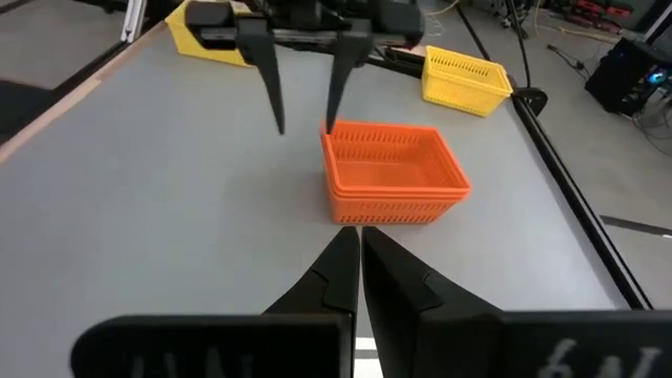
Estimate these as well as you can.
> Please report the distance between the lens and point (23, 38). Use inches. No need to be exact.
82 inches
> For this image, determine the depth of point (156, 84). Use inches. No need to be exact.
20 inches
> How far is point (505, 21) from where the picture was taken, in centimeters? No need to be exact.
409 centimeters
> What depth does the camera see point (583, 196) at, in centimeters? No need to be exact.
50 centimeters
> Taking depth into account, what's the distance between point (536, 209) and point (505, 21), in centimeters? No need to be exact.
452 centimeters
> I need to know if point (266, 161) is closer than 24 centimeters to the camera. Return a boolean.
false
